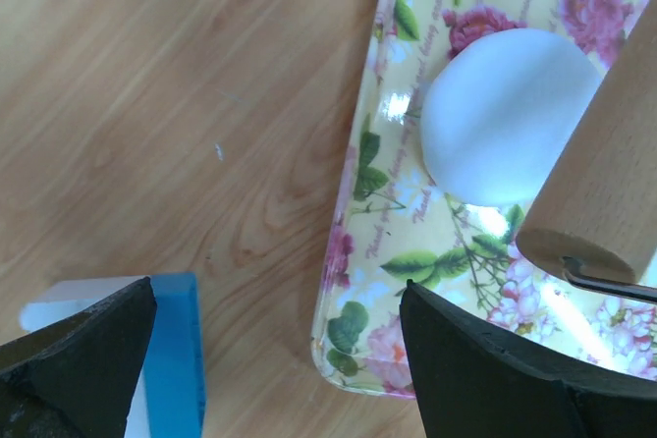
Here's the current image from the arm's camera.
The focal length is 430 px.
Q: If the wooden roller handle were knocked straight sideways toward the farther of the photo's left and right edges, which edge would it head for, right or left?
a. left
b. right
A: a.
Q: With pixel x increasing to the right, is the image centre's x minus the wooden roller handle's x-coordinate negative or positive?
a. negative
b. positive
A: a.
